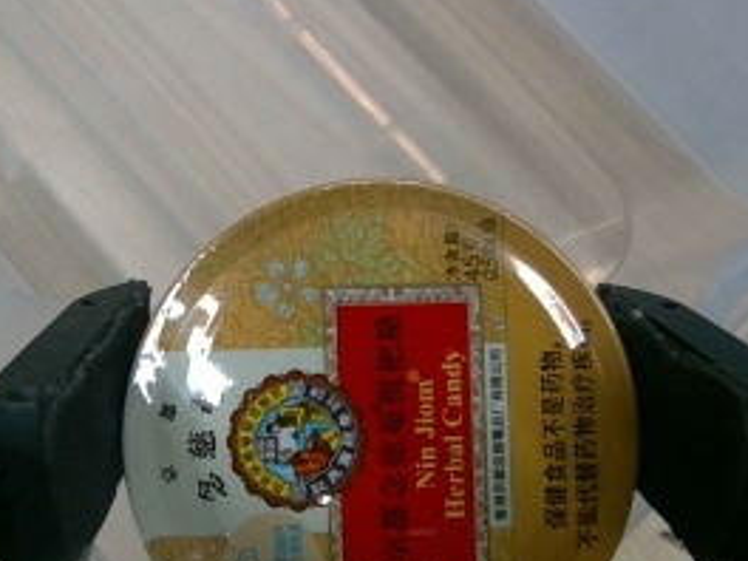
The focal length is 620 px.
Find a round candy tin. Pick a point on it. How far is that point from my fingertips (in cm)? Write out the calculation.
Where the fingertips would meet: pixel (364, 318), depth ≈ 11.2 cm
Round candy tin: pixel (381, 446), depth ≈ 7.0 cm
Forward = object depth - fingertip depth = 7.0 - 11.2 = -4.2 cm
Right of the fingertips ≈ -0.1 cm
Down from the fingertips ≈ 1.2 cm
Distance = √(forward² + right² + down²) = √((-4.2)² + (-0.1)² + 1.2²) = 4.4 cm
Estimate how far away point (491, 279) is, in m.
0.073
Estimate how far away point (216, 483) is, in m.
0.069
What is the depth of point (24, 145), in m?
0.206
